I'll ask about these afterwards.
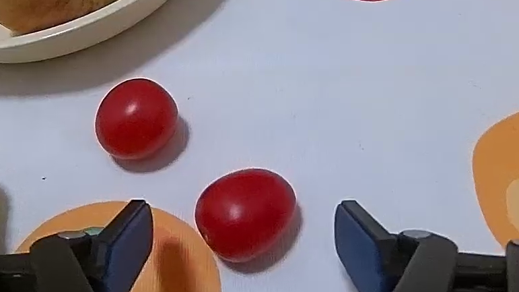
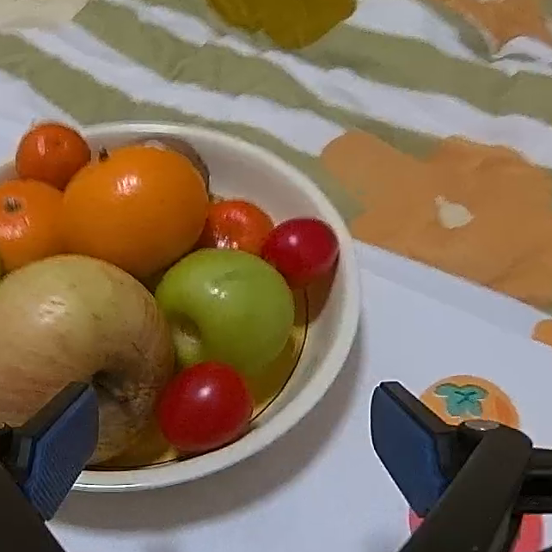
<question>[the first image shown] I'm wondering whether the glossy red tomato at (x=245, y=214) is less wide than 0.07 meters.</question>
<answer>Yep.</answer>
